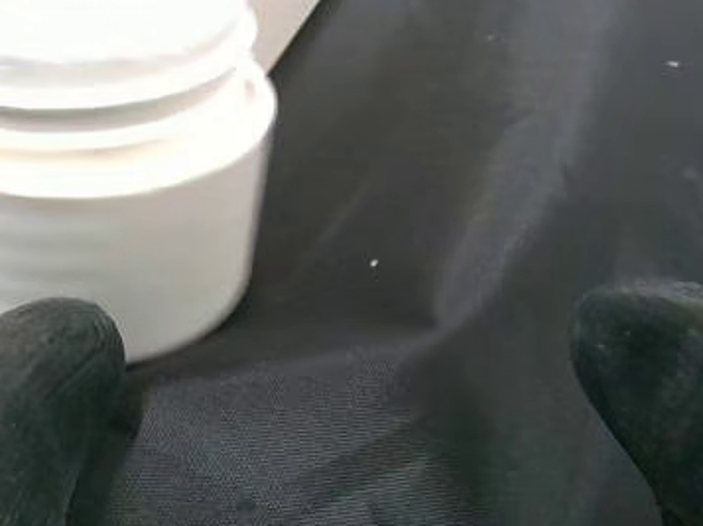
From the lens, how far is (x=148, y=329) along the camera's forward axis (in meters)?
0.11

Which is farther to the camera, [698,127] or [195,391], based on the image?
[698,127]

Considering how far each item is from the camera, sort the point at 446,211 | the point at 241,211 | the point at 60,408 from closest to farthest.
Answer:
the point at 60,408 → the point at 241,211 → the point at 446,211

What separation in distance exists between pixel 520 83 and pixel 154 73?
13.8cm

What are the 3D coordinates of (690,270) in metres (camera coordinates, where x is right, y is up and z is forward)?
(0.064, -0.001, 0.156)

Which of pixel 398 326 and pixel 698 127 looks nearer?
pixel 398 326

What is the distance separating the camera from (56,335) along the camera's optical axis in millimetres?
79

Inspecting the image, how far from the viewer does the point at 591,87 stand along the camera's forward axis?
0.21 meters

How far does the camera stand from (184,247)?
10.1cm

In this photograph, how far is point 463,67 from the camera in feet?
0.69

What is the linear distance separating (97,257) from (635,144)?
141 mm

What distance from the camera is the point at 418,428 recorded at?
0.373 ft

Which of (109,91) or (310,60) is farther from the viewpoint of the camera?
(310,60)

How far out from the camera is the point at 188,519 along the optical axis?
97 mm

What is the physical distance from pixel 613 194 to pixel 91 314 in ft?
0.41

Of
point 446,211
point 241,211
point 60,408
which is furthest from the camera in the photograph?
point 446,211

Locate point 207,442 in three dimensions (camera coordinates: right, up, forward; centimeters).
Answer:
(-2.0, -2.4, 10.8)

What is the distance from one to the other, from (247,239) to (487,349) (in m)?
0.04

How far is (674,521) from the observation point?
0.282 ft

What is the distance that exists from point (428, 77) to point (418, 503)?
12.7 cm

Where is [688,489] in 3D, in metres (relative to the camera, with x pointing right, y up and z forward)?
(0.033, -0.022, 0.082)

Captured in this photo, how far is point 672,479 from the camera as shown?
84 mm

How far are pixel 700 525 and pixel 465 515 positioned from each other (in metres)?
0.03
